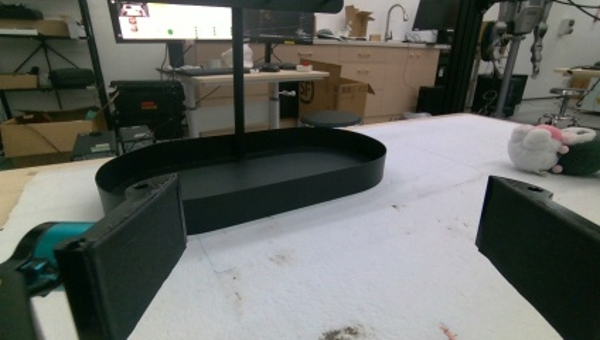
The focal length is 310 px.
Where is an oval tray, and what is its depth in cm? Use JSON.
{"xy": [241, 177], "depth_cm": 33.5}
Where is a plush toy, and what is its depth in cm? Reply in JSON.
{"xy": [549, 150], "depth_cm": 35.0}
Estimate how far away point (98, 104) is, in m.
2.551
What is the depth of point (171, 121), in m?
2.657
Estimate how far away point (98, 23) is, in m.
2.413
